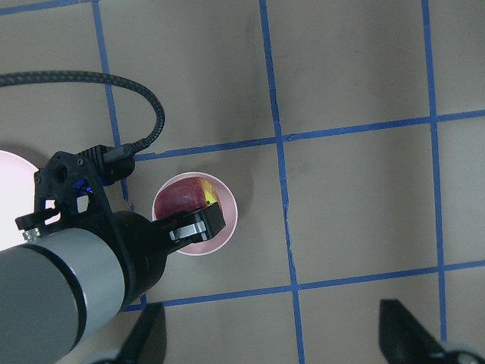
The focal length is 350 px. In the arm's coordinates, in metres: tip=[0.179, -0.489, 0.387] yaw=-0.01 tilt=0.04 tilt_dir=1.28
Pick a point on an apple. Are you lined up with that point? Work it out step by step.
Apple: at (191, 193)
Where the gripper would land: (251, 205)
Error right in the image ≈ -0.081 m
Error up in the image ≈ 0.026 m
Image right, in the arm's axes = (cos(yaw), sin(yaw)) = (cos(-0.01), sin(-0.01)) = (1.000, -0.010)
Image up, in the arm's axes = (-sin(yaw), cos(yaw)) = (0.010, 1.000)
Move = error right × image right + error up × image up = -0.081 × (1.000, -0.010) + 0.026 × (0.010, 1.000) = (-0.081, 0.027) m
Target = tip + move = (0.179, -0.489) + (-0.081, 0.027) = (0.098, -0.462) m
Distance to move = √((-0.081)² + 0.027²) = 0.085 m
Lined up (within 0.02 m)? 0.085 ≥ 0.02, so no
